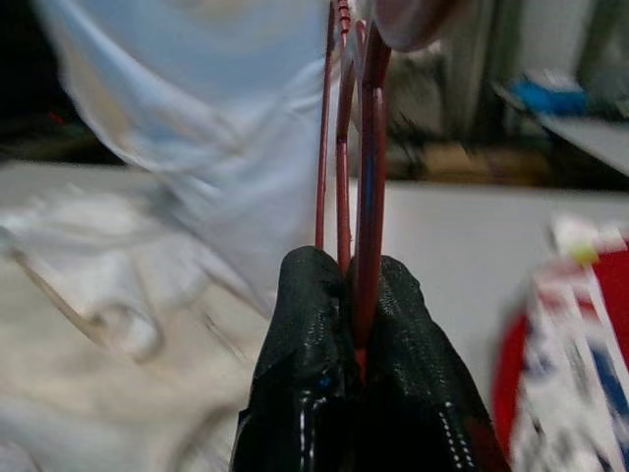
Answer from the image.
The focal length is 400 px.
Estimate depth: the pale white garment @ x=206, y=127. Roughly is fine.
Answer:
about 27 centimeters
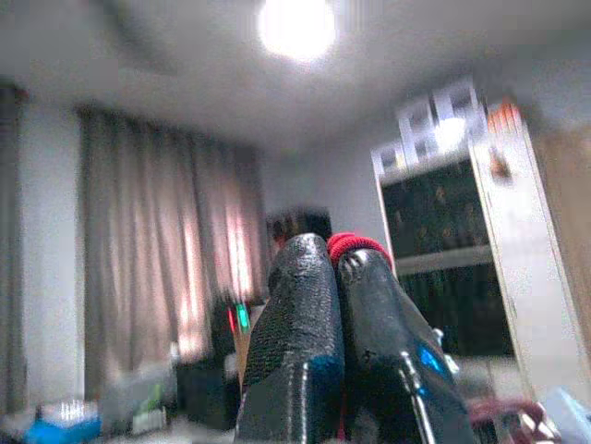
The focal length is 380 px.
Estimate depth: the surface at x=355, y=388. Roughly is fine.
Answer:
about 6 centimeters
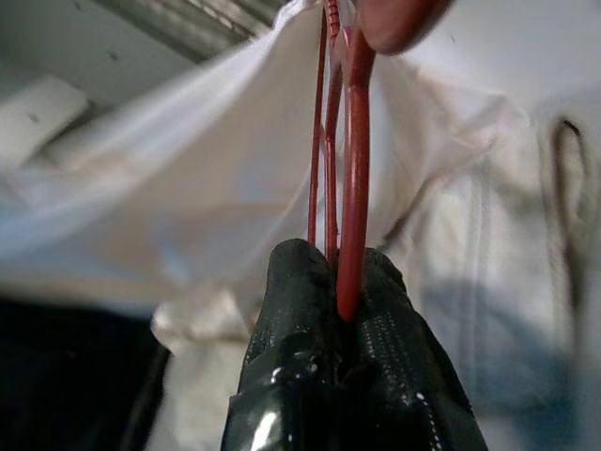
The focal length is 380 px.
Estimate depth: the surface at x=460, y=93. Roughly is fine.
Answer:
about 32 centimeters
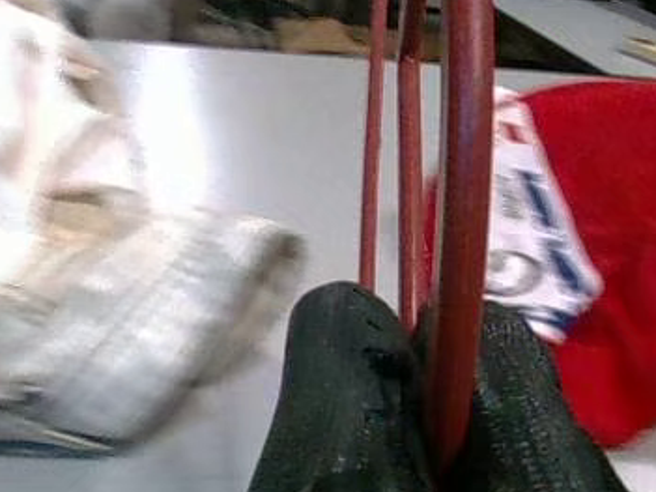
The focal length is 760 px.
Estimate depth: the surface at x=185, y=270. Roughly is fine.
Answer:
about 30 centimeters
